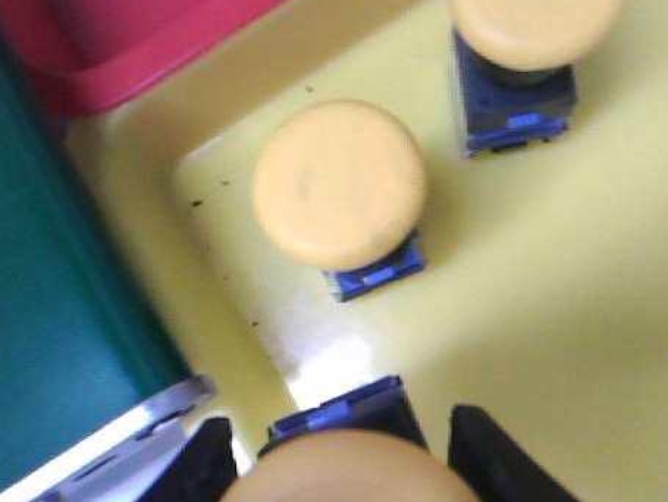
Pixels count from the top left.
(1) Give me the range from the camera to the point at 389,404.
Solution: 0.112m
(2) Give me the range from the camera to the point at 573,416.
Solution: 0.213m
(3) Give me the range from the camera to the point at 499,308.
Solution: 0.221m
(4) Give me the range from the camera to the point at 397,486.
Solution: 0.082m
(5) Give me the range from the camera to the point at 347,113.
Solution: 0.160m
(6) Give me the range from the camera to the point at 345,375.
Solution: 0.224m
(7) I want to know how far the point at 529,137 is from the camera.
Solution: 0.211m
